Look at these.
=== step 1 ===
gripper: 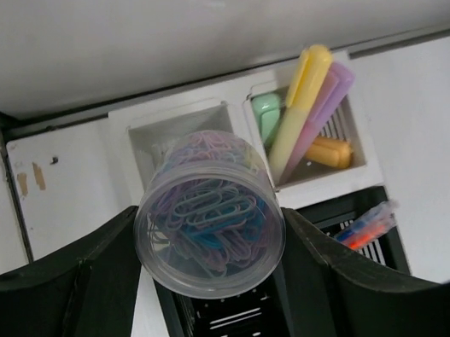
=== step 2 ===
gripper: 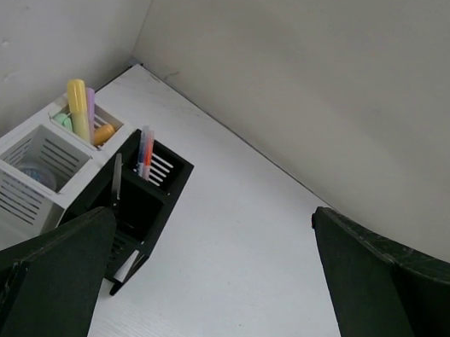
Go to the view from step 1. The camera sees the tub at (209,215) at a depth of 13.8 cm.
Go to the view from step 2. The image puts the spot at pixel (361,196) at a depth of 94.8 cm.
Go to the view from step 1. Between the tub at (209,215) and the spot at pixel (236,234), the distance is 1.4 cm.
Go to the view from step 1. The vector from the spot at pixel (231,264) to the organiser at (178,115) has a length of 13.6 cm.
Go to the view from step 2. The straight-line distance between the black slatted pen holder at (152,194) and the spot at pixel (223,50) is 49.7 cm.
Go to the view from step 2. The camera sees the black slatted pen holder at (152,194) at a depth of 45.2 cm.
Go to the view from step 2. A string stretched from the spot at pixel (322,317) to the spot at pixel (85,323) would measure 65.8 cm.
